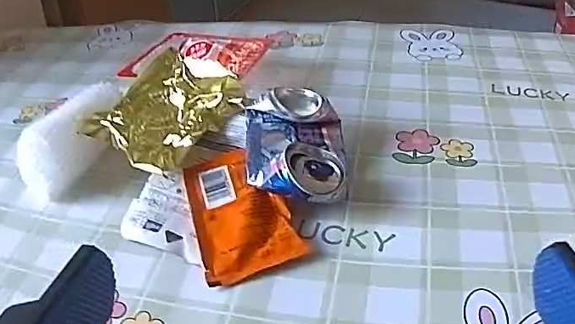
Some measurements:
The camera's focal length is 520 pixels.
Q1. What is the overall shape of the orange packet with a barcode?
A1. Roughly rectangular

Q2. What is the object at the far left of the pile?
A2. A roll of white, foam-like packing material

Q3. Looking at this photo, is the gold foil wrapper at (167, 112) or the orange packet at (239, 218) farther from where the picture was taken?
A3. the gold foil wrapper

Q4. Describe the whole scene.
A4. A small pile of rubbish, including shiny foil, packets and a crushed drink can, lies on a checked green and white cloth decorated with rabbits and flowers. The dark tips of a gripper show at the lower left and right edges.

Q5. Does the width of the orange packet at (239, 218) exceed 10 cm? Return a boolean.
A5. false

